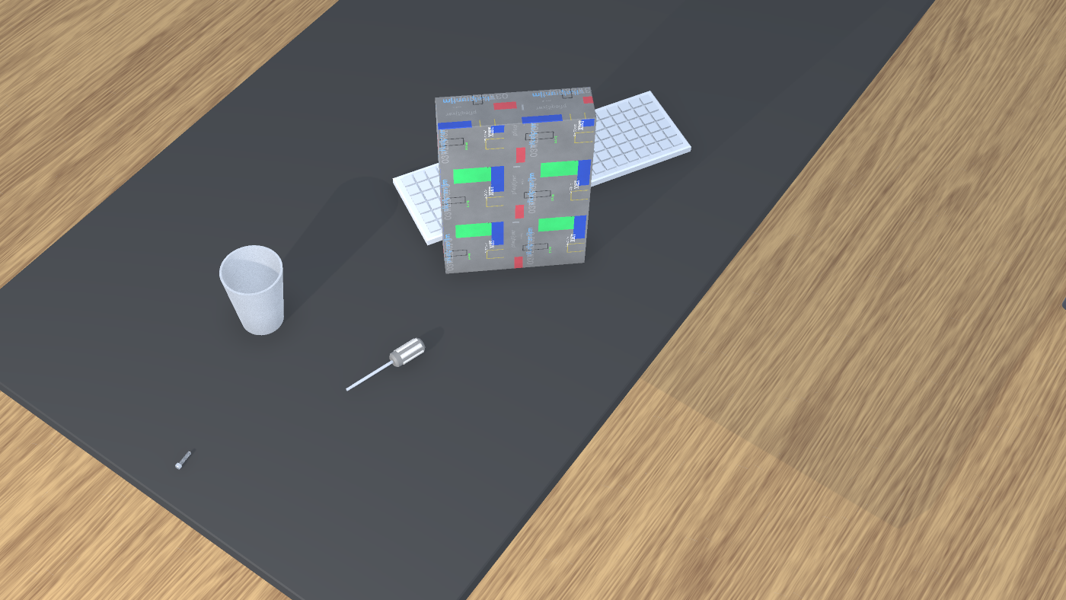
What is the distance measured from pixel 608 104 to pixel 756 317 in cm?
79.5

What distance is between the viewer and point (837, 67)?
2.185 metres

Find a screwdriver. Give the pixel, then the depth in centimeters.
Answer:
[399, 357], 181.7 centimeters

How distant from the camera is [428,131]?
2085 millimetres

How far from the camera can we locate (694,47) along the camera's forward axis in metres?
2.205

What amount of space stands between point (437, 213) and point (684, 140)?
39.9 centimetres

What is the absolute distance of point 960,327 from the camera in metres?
2.758

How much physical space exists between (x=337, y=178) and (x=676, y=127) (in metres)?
0.520

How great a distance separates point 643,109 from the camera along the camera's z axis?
6.885ft

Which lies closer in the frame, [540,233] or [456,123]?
[456,123]

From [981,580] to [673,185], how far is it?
3.221ft

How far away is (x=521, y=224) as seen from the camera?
1.855 meters

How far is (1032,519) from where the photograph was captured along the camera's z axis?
2507 mm

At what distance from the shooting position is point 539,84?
2.148 m

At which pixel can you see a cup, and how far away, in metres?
(253, 278), 1.851 metres

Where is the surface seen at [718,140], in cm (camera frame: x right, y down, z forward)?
(28.4, -24.5, 208.7)

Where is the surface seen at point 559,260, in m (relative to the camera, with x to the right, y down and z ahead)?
(0.037, -0.056, 1.931)

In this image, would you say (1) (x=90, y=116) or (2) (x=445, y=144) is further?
(1) (x=90, y=116)

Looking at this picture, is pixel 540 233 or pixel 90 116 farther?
pixel 90 116
